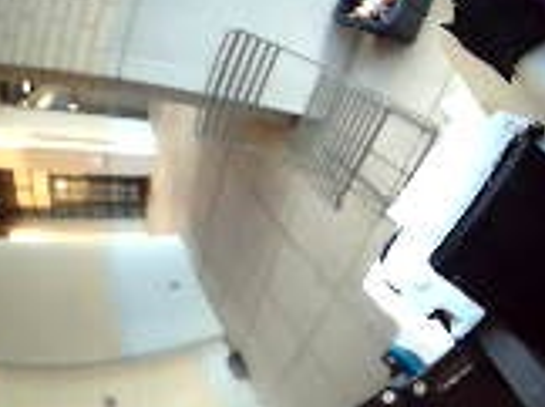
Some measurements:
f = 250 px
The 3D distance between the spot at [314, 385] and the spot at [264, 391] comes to 101 cm.
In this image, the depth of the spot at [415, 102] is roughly 102 cm.
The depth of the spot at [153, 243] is 418 cm.
